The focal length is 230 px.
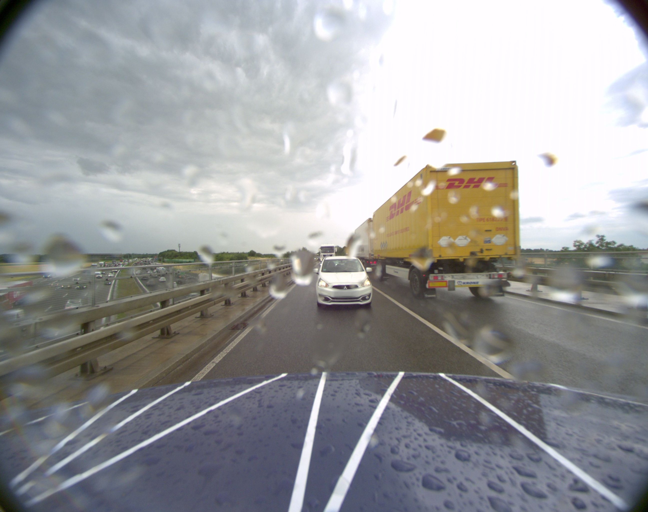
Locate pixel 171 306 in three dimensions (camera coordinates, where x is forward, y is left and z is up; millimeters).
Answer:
(4248, 2874, -902)

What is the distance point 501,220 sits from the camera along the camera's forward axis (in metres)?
4.29

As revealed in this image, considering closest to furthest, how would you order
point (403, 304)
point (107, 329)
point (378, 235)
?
point (107, 329), point (403, 304), point (378, 235)

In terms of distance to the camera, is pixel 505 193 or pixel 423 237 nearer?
pixel 505 193

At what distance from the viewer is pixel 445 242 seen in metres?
5.37

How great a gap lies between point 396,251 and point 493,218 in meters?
4.97

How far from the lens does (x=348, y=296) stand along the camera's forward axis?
21.3ft

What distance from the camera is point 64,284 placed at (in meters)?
3.43

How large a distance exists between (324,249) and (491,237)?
113 feet

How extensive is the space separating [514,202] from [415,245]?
308cm

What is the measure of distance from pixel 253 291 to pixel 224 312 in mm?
1725

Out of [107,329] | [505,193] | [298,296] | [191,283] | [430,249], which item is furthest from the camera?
[191,283]

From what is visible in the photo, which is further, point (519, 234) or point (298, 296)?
point (298, 296)

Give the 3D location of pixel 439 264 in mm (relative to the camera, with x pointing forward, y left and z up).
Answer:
(5780, -2892, -162)

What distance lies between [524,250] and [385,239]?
6705 mm

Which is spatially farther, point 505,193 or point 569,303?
point 569,303

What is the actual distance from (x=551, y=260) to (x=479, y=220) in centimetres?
164

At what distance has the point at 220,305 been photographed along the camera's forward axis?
5653mm

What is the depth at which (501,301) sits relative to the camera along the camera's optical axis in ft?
14.9

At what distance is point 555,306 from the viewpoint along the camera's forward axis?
462 centimetres

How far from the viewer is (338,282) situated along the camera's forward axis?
643 cm

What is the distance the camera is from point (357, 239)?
21.3m

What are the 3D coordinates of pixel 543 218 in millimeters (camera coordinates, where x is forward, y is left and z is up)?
(4328, -4154, 755)
